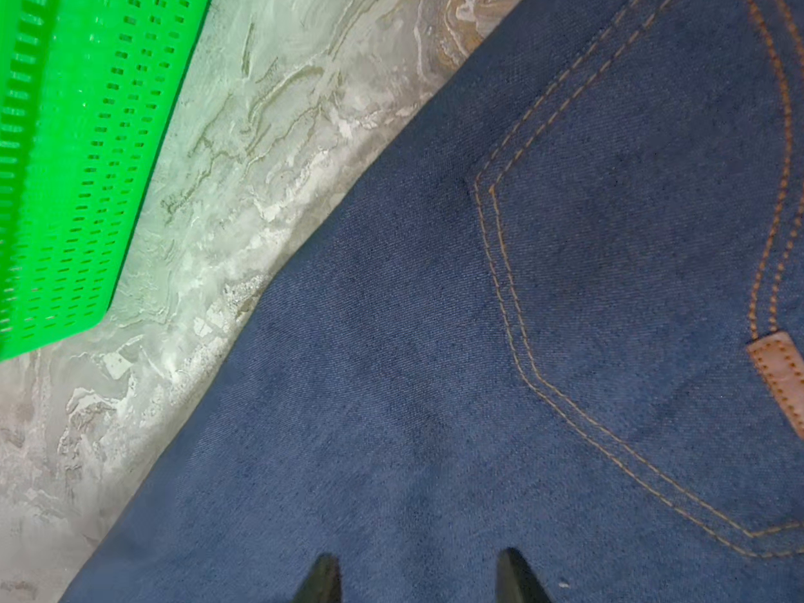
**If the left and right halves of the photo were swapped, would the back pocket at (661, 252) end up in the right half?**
no

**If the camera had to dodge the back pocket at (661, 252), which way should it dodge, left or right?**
left

